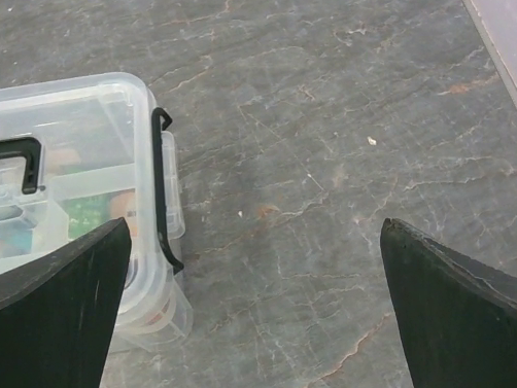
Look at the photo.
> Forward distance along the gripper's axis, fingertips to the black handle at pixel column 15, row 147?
That'd be 104 mm.
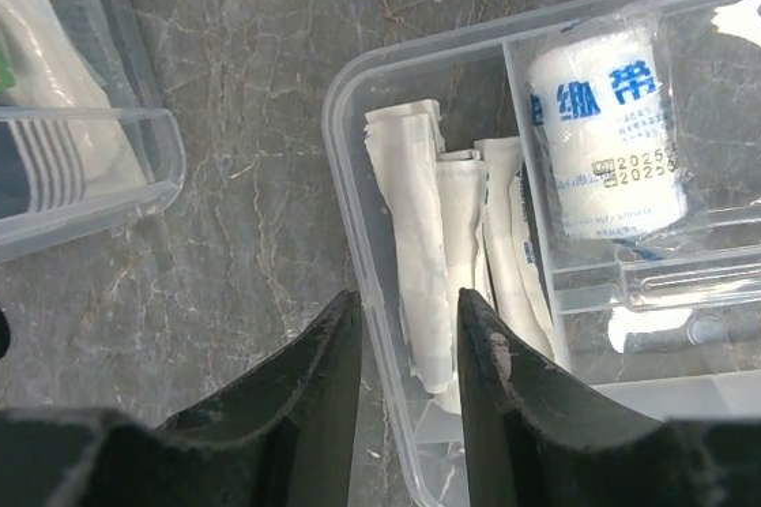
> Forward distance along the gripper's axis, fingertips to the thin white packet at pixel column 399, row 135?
That'd be 47 mm.
